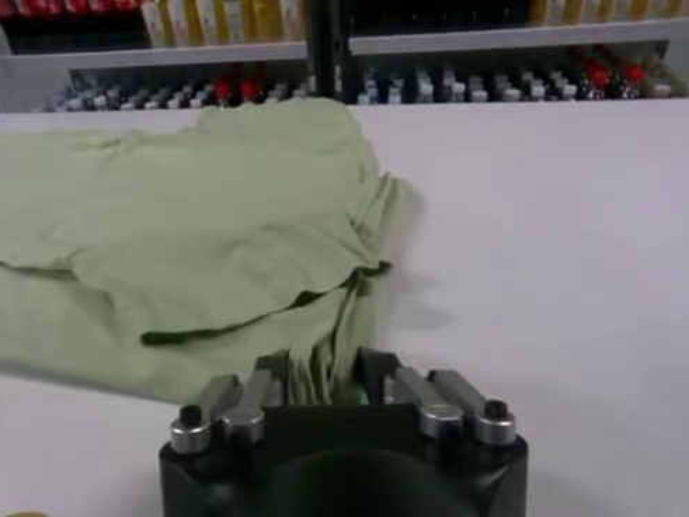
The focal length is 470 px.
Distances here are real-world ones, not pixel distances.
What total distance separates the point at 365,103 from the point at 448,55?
0.324 metres

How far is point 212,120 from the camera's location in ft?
1.743

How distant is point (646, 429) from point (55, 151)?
563 millimetres

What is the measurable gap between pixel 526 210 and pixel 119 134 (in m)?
0.423

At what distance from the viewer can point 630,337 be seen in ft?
0.862

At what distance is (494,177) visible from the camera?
40.6cm

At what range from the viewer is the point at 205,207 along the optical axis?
38.5 centimetres

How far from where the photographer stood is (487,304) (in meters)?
0.287

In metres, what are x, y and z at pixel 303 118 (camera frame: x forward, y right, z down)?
(0.509, -0.046, -0.153)

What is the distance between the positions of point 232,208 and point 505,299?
222mm

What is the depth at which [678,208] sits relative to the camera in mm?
360

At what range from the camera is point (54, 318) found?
285 millimetres

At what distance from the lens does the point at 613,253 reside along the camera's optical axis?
0.321 meters

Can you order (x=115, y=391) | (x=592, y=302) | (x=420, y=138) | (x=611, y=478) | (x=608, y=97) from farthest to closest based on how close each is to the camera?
(x=608, y=97) → (x=420, y=138) → (x=592, y=302) → (x=115, y=391) → (x=611, y=478)

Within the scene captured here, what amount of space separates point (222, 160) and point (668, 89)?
123.0cm

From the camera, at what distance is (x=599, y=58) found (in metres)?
1.299

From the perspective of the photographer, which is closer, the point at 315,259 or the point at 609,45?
the point at 315,259

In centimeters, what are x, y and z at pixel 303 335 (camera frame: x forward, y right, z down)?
(25.7, -2.3, 4.2)

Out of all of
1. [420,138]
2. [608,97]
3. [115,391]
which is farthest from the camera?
[608,97]

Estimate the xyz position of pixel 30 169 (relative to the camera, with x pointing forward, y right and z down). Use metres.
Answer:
(0.459, -0.325, -0.092)

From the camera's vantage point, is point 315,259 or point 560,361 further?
point 315,259

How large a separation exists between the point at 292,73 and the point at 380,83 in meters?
0.283

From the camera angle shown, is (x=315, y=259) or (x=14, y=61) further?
(x=14, y=61)
